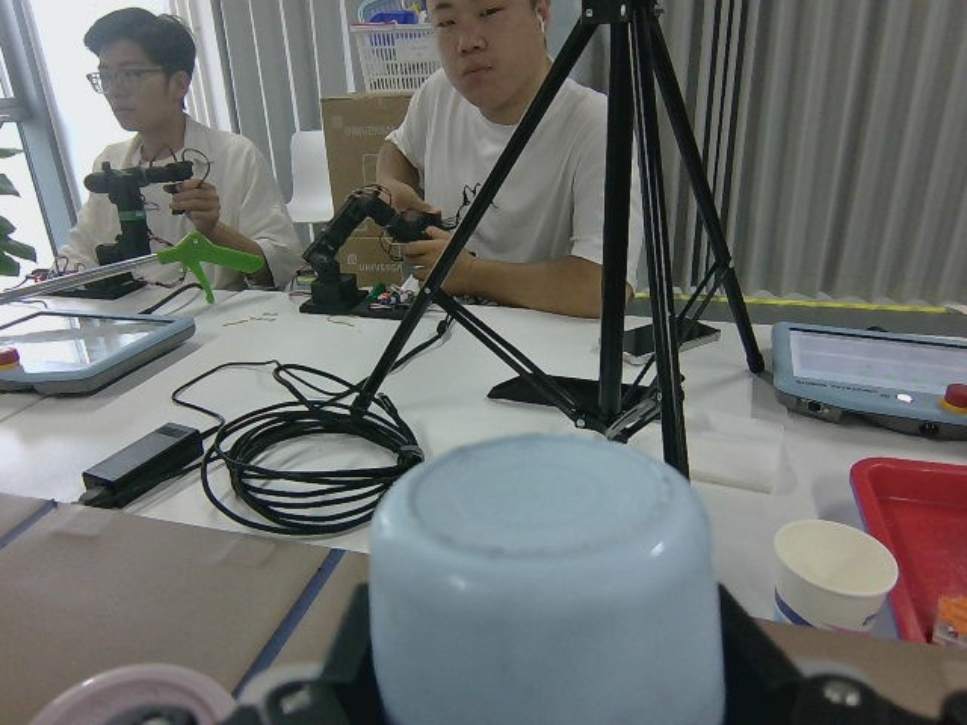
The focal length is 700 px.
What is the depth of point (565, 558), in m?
0.098
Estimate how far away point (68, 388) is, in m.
0.864
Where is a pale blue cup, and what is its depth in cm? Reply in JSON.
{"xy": [540, 580], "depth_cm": 9.5}
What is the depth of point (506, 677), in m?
0.096
